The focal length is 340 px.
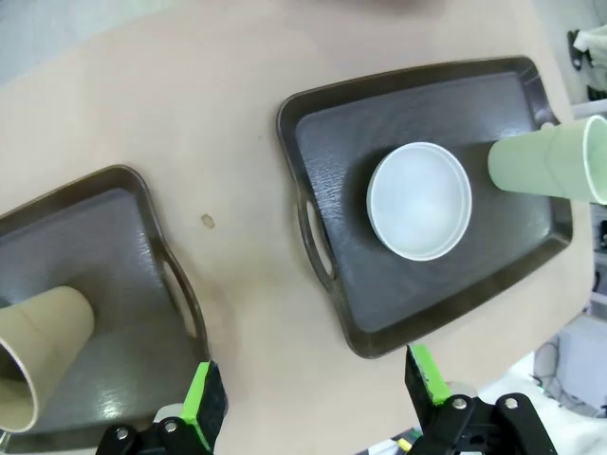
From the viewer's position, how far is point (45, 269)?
0.30 metres

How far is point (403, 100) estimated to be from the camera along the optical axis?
0.36m

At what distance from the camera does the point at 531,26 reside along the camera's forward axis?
39.7 centimetres

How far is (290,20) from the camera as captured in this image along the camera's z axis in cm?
32.6

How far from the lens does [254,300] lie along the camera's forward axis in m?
0.35

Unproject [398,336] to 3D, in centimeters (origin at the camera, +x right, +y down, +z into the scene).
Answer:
(10.9, 11.7, 36.8)

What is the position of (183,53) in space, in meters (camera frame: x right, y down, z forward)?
(-0.123, -0.186, 0.308)

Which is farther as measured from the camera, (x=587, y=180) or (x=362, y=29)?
(x=362, y=29)

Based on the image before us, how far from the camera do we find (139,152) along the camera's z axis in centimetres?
31.1

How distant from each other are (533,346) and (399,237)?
0.35 meters

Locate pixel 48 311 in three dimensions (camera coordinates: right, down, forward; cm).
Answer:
(-21.1, 6.5, 22.7)

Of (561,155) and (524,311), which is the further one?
(524,311)

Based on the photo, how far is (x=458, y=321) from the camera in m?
0.41

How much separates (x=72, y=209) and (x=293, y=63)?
10.86 inches

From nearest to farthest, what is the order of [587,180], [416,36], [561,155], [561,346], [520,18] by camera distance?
1. [587,180]
2. [561,155]
3. [416,36]
4. [520,18]
5. [561,346]

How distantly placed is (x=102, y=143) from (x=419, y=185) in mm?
330

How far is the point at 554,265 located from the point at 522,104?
0.26 metres

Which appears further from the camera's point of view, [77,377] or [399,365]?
[399,365]

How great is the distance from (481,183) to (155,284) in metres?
0.39

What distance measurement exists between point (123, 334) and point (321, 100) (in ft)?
1.04

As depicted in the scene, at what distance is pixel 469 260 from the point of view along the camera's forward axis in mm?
395

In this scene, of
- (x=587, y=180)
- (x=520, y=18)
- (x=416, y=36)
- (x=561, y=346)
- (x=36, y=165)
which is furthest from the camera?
(x=561, y=346)

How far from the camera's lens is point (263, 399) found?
0.37 meters
